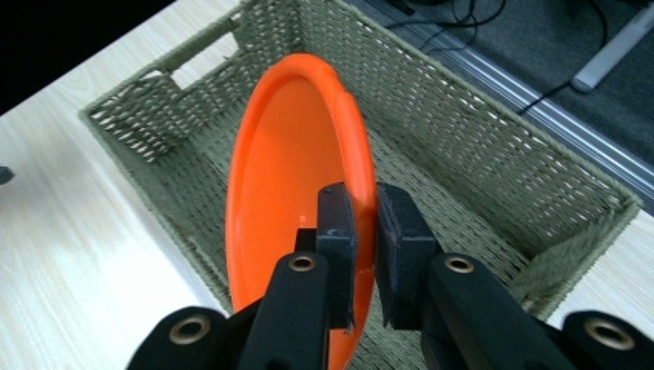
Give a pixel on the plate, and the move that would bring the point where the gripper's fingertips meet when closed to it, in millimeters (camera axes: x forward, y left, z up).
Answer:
(286,178), offset (90, 33, 13)

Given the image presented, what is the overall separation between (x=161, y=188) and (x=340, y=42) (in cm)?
25.0

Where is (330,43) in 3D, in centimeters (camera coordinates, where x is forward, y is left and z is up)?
(38.9, -0.6, 16.6)

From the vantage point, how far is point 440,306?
6.4cm

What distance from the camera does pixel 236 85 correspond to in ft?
1.342

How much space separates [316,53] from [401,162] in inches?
7.05

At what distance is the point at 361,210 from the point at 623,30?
181.4 cm

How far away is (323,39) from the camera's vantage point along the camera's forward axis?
0.395 meters

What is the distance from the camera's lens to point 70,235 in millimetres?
390

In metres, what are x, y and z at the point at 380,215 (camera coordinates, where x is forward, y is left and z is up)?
(0.090, -0.015, -0.008)

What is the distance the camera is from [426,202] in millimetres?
361

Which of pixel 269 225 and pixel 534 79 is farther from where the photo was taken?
pixel 534 79

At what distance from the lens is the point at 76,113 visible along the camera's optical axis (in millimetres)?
458

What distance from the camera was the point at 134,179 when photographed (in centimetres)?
27.3

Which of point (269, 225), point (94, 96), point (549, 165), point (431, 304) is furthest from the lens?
point (94, 96)

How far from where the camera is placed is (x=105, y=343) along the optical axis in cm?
34.0

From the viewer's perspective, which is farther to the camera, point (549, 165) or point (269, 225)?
point (549, 165)

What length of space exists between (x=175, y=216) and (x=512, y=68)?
1.488m
